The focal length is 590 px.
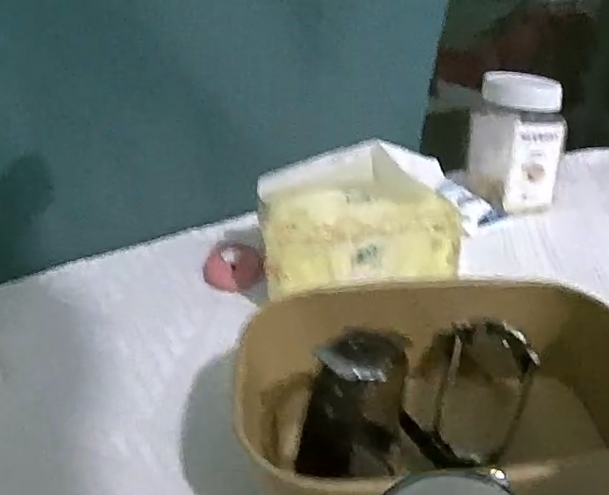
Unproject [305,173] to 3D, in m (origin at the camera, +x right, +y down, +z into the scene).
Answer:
(0.000, -0.045, 0.353)

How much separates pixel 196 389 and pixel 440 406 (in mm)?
124

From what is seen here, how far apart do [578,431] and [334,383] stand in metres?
0.131

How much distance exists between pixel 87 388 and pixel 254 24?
0.253 meters

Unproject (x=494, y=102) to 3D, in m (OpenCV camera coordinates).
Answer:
(0.146, -0.121, 0.445)

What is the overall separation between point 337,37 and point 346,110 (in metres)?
0.065

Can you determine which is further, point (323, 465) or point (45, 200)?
point (45, 200)

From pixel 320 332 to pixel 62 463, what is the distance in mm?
138

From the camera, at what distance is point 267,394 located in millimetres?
247

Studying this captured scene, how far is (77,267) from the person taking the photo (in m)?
0.423

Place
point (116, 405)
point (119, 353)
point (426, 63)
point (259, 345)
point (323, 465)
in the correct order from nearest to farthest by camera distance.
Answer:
point (323, 465)
point (259, 345)
point (116, 405)
point (119, 353)
point (426, 63)

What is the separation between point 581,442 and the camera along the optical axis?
0.230 meters

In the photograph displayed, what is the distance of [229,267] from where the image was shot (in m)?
0.386

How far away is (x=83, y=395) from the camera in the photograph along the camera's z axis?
0.951 ft

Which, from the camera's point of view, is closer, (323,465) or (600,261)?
(323,465)

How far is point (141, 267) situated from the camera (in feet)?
1.363

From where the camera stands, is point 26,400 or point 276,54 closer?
point 26,400

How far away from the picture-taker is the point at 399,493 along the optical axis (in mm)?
115

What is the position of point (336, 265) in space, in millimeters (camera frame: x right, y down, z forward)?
(18, 10, 341)

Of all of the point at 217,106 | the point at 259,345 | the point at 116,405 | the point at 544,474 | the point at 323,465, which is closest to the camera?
the point at 544,474

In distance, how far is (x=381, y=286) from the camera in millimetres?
261

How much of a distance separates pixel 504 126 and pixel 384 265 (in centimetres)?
18.2

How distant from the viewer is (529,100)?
16.92 inches
